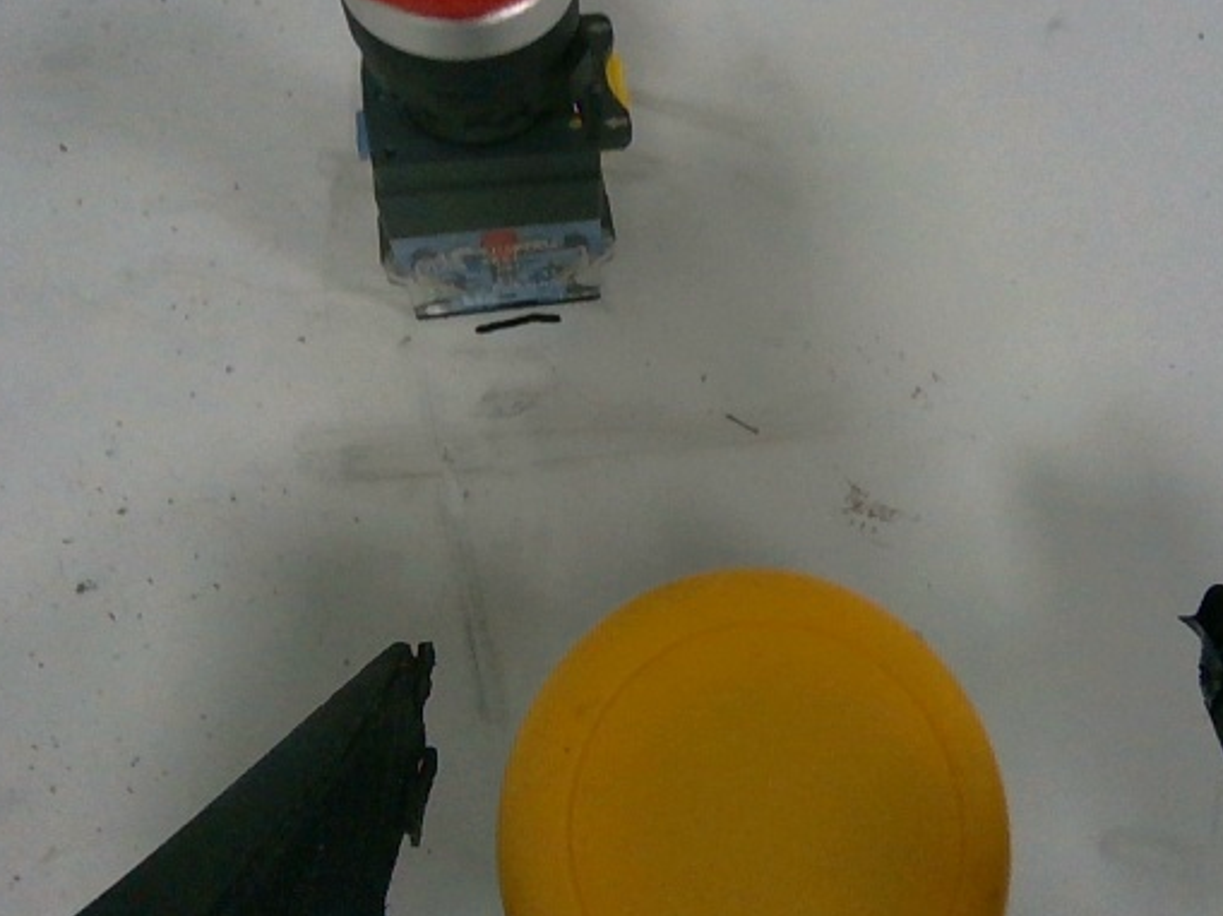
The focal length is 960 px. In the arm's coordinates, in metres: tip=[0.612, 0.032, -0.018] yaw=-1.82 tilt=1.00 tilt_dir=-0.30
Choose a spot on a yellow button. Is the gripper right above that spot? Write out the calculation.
Yellow button: at (753, 804)
Spot straight below the gripper: (773, 647)
Offset right in the picture ≈ -0.006 m
Offset up in the picture ≈ -0.018 m
Picture right, in the arm's axes = (cos(yaw), sin(yaw)) = (cos(-1.82), sin(-1.82)) = (-0.247, -0.969)
Picture up, in the arm's axes = (-sin(yaw), cos(yaw)) = (0.969, -0.247)
Move = offset right × picture right + offset up × picture up = -0.006 × (-0.247, -0.969) + (-0.018) × (0.969, -0.247) = (-0.016, 0.010) m
New position = tip + move = (0.612, 0.032) + (-0.016, 0.010) = (0.596, 0.042) m
Distance to move = √((-0.016)² + 0.010²) = 0.019 m
Lined up (within 0.02 m)? 0.019 < 0.02, so yes
